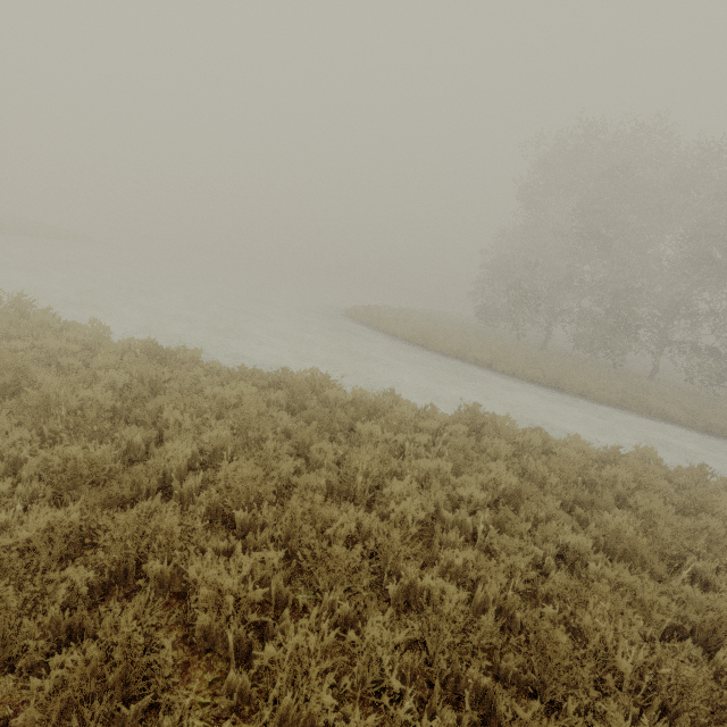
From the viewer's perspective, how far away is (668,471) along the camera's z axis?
8.75 m

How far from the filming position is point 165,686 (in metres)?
2.49

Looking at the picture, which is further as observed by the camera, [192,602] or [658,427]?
[658,427]

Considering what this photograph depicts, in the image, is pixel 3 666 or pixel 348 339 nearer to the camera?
pixel 3 666

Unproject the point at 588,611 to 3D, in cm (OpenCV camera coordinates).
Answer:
(228, 251, 367)

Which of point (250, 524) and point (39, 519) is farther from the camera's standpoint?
point (250, 524)

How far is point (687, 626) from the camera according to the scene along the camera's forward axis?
4.16 m

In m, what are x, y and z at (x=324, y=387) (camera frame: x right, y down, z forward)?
(-0.95, 0.59, 8.80)

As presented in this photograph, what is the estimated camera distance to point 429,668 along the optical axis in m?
3.22

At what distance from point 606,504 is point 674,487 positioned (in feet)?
11.9

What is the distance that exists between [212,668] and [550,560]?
419 centimetres

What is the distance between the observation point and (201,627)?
3186 millimetres

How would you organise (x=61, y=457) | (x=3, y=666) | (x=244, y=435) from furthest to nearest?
(x=244, y=435) > (x=61, y=457) > (x=3, y=666)

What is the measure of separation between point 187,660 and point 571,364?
25.3 metres

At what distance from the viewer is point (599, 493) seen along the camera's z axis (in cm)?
694

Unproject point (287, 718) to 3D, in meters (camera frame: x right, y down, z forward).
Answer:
(-0.52, 2.46, 2.52)

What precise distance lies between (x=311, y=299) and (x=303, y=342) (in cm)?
1761

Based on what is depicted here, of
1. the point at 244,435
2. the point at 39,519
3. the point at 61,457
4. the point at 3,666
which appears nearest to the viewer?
the point at 3,666

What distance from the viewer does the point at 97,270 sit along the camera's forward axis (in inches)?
864

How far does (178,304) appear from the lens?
58.8 ft

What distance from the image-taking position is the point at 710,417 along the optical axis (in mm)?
15758
